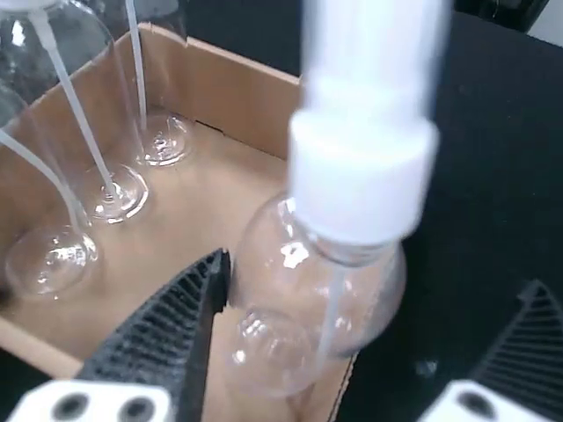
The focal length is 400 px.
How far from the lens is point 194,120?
0.787ft

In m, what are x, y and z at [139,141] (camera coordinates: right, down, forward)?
(-0.075, -0.035, 0.219)

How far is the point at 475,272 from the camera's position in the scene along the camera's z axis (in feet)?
0.627

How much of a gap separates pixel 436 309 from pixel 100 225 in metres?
0.163

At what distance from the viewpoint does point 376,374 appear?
0.162m

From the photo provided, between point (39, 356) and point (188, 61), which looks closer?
point (39, 356)

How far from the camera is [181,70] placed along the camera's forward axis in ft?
0.711

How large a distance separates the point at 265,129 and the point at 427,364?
0.458 feet

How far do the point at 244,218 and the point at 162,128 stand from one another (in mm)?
76

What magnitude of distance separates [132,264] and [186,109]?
0.329ft

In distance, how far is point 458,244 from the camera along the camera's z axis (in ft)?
0.653

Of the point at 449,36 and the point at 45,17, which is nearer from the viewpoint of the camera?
the point at 45,17

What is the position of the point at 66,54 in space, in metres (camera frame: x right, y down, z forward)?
(-0.074, -0.053, 0.140)

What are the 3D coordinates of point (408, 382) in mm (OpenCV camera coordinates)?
(53, 71, 161)

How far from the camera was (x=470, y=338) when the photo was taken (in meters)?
0.173

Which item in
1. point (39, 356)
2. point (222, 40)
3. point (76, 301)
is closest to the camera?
point (39, 356)

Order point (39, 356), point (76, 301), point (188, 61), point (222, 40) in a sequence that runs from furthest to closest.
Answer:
point (222, 40) → point (188, 61) → point (76, 301) → point (39, 356)

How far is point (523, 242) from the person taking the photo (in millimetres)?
203

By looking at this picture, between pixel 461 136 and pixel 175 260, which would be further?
pixel 461 136

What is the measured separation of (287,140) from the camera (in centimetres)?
22.1

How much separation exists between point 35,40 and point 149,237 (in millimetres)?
96

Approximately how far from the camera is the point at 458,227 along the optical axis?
205 millimetres
